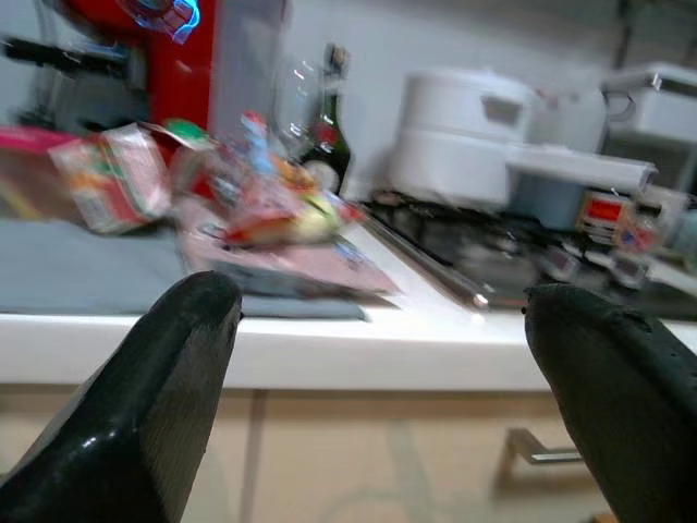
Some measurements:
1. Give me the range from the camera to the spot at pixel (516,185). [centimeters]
64 cm
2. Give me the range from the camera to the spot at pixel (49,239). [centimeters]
31 cm
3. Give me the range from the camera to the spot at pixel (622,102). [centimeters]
86 cm
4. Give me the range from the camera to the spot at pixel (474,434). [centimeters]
32 cm
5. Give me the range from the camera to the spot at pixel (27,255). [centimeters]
28 cm
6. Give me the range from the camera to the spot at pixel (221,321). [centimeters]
9 cm
